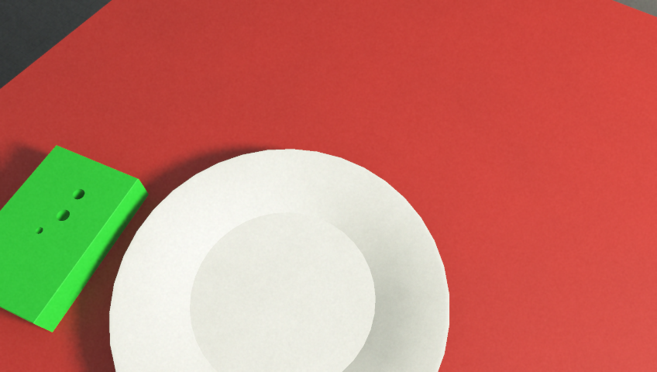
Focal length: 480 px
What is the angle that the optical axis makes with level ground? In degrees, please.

61

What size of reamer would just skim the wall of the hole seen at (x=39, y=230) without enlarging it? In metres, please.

0.005

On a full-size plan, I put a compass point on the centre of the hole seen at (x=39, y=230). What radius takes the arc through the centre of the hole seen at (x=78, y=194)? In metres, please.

0.034

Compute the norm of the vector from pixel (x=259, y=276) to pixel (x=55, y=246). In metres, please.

0.136

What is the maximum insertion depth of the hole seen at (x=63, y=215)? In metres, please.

0.008

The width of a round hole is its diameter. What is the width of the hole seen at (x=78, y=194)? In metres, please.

0.008

